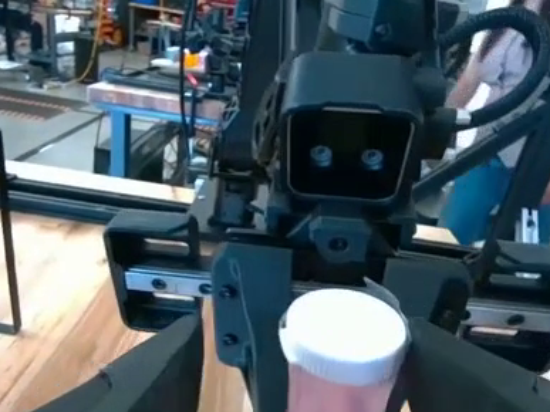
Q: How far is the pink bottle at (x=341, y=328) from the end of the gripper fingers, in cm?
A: Roughly 0.9 cm.
